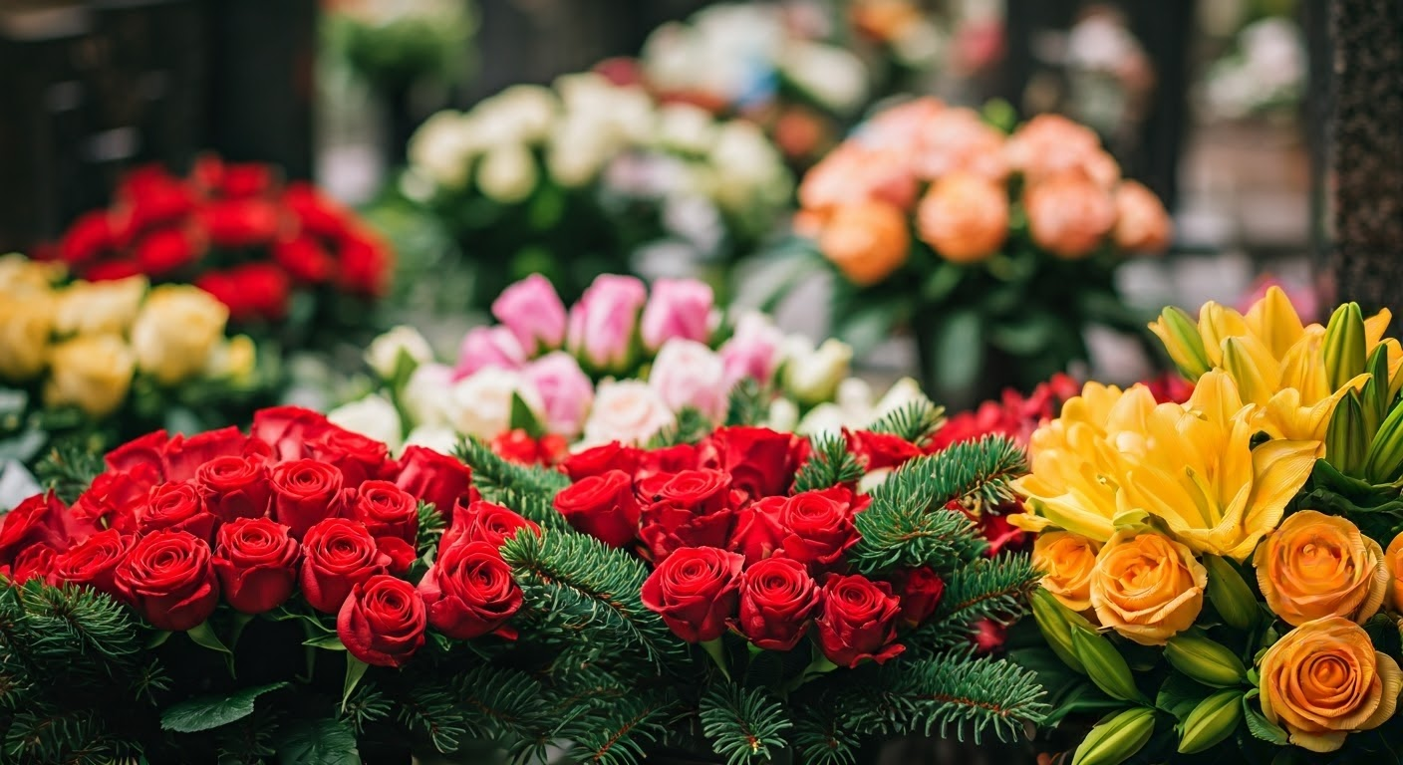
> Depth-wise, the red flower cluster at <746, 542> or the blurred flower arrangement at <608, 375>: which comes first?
red flower cluster
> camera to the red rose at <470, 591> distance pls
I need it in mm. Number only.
1140
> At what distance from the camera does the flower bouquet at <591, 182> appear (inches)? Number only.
95.7
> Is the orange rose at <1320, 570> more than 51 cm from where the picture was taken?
yes
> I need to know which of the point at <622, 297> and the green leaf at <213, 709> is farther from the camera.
point at <622, 297>
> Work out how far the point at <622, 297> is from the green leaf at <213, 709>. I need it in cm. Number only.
55.5
